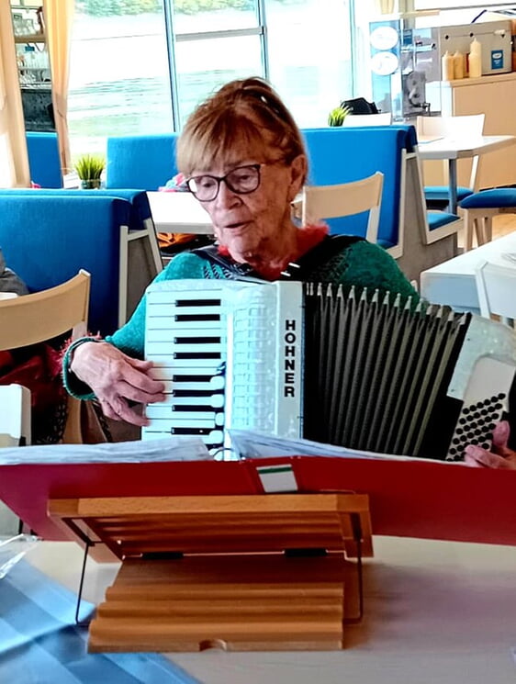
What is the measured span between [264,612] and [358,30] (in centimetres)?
738

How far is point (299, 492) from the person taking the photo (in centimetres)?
90

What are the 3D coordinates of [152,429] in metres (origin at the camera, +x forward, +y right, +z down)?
(1.35, -0.14, 0.12)

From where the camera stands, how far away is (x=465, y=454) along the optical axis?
1.18 m

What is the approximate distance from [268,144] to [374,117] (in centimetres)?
451

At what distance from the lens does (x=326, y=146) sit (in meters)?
4.50

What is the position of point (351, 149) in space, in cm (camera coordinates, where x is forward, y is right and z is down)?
(441, 42, -86)

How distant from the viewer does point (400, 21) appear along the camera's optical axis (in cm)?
665

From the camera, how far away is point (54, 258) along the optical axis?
3238 mm

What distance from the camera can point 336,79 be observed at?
774 cm

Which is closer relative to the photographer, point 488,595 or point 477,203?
point 488,595

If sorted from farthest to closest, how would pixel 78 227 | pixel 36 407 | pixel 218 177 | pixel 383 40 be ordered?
1. pixel 383 40
2. pixel 78 227
3. pixel 36 407
4. pixel 218 177

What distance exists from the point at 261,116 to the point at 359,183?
6.86ft

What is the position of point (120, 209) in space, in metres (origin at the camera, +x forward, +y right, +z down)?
(3.14, -0.44, -0.42)

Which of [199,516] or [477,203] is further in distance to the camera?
[477,203]

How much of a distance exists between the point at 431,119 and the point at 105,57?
6.65ft

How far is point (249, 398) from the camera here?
1275mm

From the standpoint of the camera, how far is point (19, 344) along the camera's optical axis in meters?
2.22

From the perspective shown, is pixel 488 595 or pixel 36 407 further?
pixel 36 407

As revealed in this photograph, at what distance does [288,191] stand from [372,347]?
1.30 feet

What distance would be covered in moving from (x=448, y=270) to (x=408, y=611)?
154 cm

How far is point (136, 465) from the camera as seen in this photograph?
882 millimetres

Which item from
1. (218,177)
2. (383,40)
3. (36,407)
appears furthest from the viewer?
(383,40)
